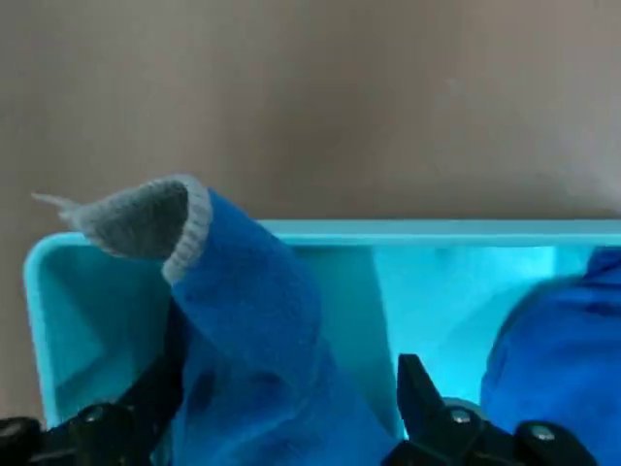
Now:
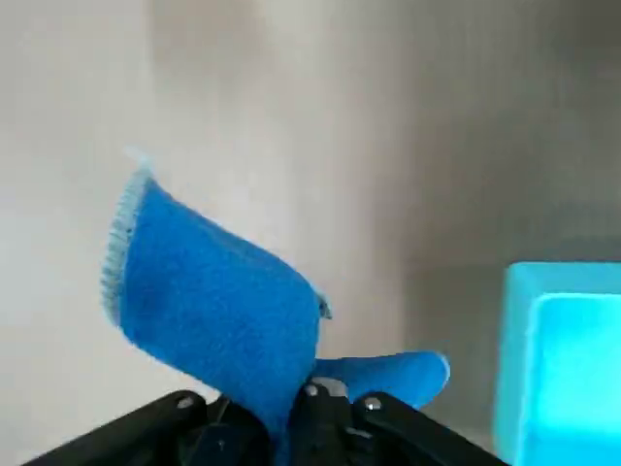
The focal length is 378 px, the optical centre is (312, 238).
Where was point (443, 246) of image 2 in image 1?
[41, 200]
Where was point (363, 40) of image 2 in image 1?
out of view
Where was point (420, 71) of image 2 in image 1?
out of view
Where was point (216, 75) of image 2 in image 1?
out of view
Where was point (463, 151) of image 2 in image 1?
[48, 15]
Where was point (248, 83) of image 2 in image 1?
out of view
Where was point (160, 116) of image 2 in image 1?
out of view
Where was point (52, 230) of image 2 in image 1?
out of view
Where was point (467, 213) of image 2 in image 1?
[73, 136]
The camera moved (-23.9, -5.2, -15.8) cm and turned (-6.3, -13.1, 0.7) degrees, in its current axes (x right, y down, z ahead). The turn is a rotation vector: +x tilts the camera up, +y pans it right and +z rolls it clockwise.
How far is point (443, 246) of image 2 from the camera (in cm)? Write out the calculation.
Same point in image 1: (41, 200)
Lens distortion: small
With the camera's turn undone = (41, 200) rotated by (6.3, 13.1, -0.7) degrees = (152, 167)
Disparity in x = 152 − 443 = -291 px
Pixels from centre = 152 − 312 = -160 px
Depth = (focal length × move right − pixels from centre × move ahead) ÷ disparity = (378 × (-23.9) − (-160) × (-15.8)) ÷ (-291) = (-9034.2 − 2528) ÷ (-291) = -11562.2 ÷ (-291) = 39.7 cm
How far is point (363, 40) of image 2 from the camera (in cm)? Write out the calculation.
Same point in image 1: out of view, so can't triangulate
Estimated depth ≈ 35.5 cm
